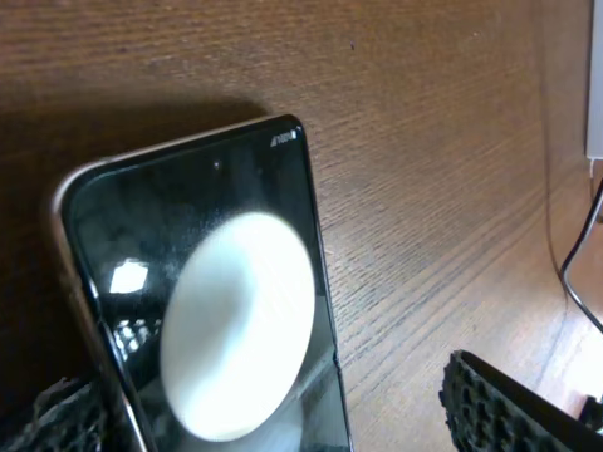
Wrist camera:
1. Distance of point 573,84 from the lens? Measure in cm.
Point 573,84 appears at a camera distance of 29.0 cm.
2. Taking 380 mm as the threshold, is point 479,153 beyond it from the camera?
No.
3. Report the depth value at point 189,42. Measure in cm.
In camera coordinates, point 189,42 has a depth of 9.9 cm.
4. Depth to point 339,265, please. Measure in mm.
Relative to the camera, point 339,265 sits at a depth of 146 mm.
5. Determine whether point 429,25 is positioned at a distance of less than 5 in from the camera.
No.
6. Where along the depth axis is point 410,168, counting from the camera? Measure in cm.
Point 410,168 lies at roughly 16.8 cm from the camera.
